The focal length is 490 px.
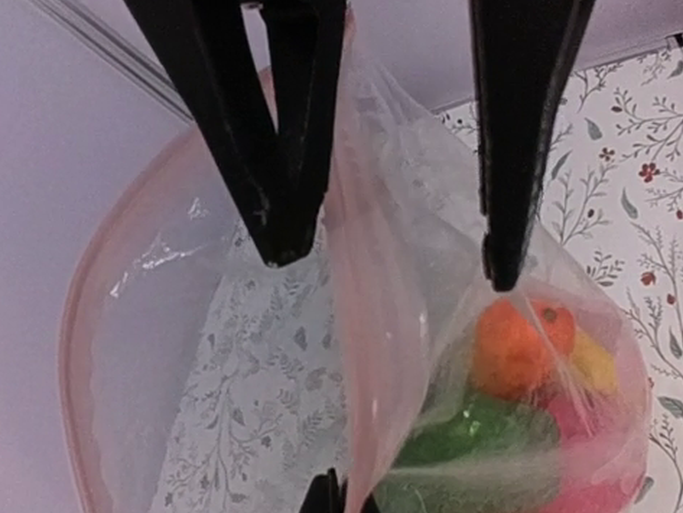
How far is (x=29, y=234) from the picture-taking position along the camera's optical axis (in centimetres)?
51.0

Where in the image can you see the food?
[524, 343]

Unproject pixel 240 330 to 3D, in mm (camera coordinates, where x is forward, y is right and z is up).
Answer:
(602, -126, -92)

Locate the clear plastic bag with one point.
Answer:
(212, 380)

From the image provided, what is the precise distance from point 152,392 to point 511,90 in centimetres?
62.6

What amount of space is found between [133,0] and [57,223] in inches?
22.13

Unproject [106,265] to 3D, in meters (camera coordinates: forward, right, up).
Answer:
(0.582, -0.301, -0.012)

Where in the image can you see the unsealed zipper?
[350,338]

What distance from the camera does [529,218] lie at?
0.244 ft

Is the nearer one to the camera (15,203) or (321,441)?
(321,441)

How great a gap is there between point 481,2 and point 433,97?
1.939 ft

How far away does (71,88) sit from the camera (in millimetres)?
572

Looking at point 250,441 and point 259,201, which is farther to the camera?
point 250,441

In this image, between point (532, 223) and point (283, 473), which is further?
point (283, 473)

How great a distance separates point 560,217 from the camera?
1.299 ft

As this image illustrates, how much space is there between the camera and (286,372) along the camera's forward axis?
52.0 cm

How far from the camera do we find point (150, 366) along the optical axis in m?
0.598

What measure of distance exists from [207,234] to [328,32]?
2.043 feet

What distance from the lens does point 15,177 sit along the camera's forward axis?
1.647ft

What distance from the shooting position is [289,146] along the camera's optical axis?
10.7cm

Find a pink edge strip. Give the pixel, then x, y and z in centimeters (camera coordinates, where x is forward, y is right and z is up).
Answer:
[68,380], at (51.7, -32.6, -15.1)
